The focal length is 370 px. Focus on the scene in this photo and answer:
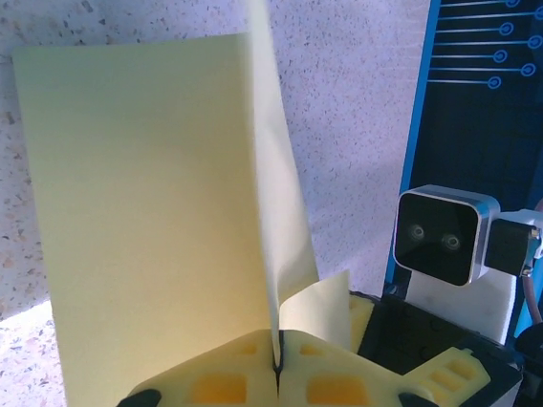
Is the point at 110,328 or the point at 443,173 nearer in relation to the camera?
the point at 110,328

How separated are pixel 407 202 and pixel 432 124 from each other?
19.14 inches

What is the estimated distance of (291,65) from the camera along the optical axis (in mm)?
281

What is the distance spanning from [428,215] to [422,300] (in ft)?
0.149

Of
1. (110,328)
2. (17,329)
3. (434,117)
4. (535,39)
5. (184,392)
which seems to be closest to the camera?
(184,392)

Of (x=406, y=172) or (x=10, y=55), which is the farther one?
(x=406, y=172)

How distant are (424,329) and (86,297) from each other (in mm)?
168

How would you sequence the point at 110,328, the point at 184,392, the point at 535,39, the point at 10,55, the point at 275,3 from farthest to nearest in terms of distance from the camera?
the point at 535,39, the point at 275,3, the point at 110,328, the point at 10,55, the point at 184,392

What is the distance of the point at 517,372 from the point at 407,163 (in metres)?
0.505

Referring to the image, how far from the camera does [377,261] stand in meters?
0.567

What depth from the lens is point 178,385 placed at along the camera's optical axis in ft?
0.208

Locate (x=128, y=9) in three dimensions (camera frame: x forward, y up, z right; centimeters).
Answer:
(17.0, 8.8, -6.5)

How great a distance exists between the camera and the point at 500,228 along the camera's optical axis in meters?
0.164

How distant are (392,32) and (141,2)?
33.6 cm

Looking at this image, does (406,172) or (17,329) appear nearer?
(17,329)

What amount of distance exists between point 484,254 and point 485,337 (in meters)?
0.037

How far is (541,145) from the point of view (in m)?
0.529

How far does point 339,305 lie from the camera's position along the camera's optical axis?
0.148m

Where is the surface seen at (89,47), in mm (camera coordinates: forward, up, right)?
(158, 66, -77)

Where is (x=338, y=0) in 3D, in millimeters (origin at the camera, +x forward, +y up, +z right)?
(316, 172, 57)

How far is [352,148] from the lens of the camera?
40.2 centimetres

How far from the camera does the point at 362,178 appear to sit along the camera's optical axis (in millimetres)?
444

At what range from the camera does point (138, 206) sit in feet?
0.625
